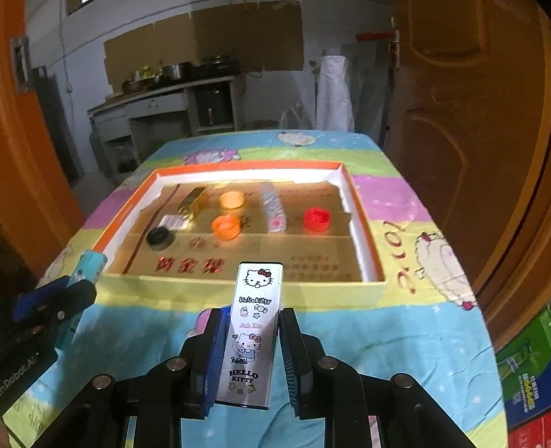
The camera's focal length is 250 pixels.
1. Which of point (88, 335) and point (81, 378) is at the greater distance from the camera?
Point (88, 335)
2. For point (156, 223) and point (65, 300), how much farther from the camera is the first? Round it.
Approximately 19 centimetres
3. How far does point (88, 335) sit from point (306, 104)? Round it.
Approximately 219 centimetres
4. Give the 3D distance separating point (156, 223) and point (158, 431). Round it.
Approximately 29 centimetres
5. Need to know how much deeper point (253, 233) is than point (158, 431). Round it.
Approximately 24 centimetres
